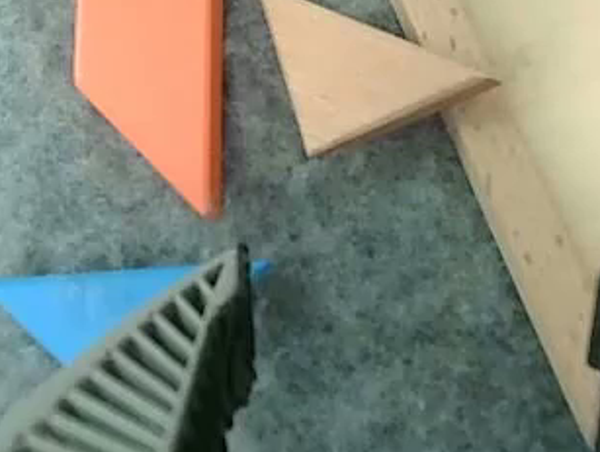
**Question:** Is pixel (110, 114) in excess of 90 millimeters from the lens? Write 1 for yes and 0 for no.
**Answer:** 1

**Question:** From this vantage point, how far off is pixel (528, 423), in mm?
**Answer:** 137 millimeters

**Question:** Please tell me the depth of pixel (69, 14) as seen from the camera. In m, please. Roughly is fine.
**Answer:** 0.15 meters

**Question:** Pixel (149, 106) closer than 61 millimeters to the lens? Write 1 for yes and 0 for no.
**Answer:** 0

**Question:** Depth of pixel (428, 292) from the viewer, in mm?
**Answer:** 139 millimeters

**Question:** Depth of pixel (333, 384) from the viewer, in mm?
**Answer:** 138 millimeters

